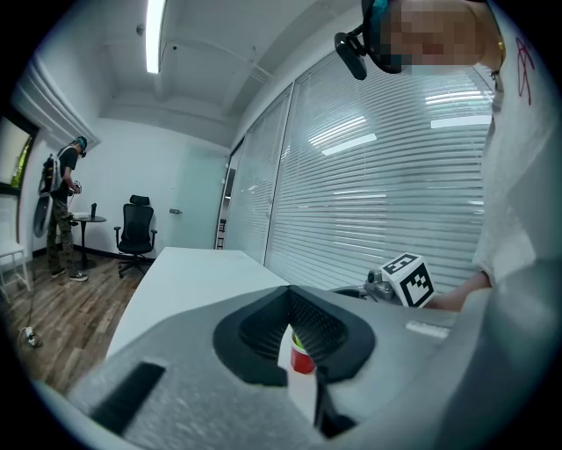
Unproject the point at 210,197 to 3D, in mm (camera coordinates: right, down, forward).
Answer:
(-1532, -490, 2463)

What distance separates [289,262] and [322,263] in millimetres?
205

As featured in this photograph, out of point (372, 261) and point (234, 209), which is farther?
point (234, 209)

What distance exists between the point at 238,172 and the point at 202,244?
171.9cm

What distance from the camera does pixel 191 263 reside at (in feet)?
2.109

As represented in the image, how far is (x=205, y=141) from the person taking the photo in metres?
2.300

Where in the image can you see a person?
(61, 206)

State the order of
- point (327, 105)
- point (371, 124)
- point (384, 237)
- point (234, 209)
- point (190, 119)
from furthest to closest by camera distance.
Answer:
1. point (190, 119)
2. point (234, 209)
3. point (327, 105)
4. point (371, 124)
5. point (384, 237)

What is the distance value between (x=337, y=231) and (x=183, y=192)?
2.775 metres

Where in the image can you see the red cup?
[300, 359]

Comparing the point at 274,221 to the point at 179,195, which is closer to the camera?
the point at 274,221

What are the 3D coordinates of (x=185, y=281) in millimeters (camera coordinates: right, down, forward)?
(-413, 250, 443)

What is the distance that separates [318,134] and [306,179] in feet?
0.894

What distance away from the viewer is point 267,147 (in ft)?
3.648

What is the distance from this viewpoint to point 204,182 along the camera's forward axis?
2.371 metres

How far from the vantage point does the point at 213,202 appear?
2516 millimetres

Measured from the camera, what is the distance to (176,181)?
6.706ft

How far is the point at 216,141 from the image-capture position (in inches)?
96.43

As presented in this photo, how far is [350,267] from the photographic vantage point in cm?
43.5
